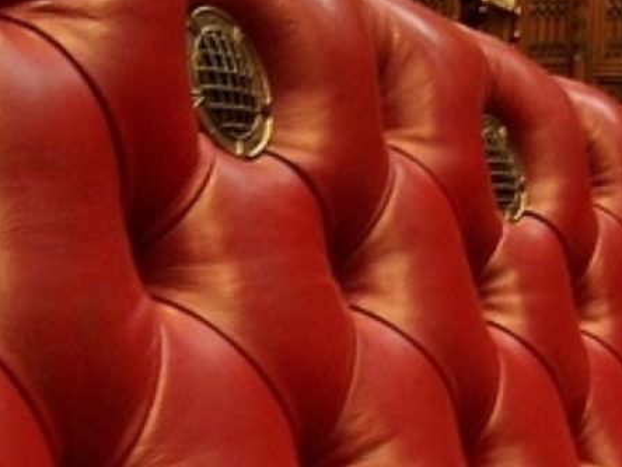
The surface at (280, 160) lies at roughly 5.2 feet from the camera.
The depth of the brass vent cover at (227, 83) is 5.2 feet.
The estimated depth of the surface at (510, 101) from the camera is 5.6 feet.
